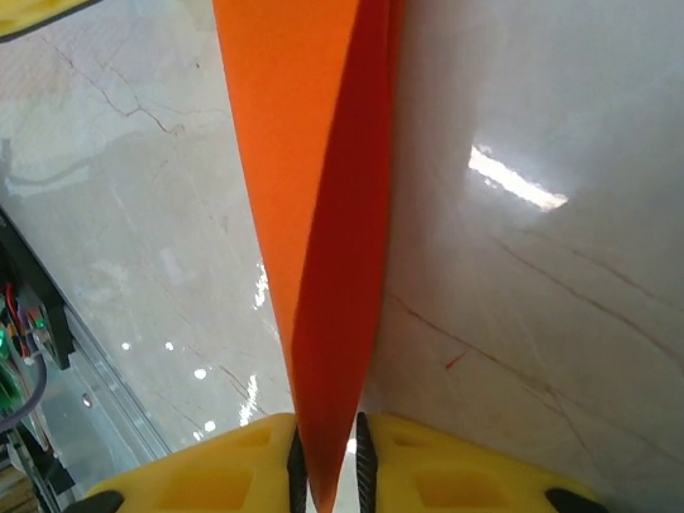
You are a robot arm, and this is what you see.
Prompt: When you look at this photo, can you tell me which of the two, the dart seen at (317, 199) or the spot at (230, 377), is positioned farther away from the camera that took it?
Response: spot at (230, 377)

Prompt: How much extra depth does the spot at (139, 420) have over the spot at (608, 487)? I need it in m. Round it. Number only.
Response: 0.18

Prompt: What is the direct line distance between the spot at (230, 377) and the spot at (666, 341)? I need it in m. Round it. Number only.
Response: 0.11

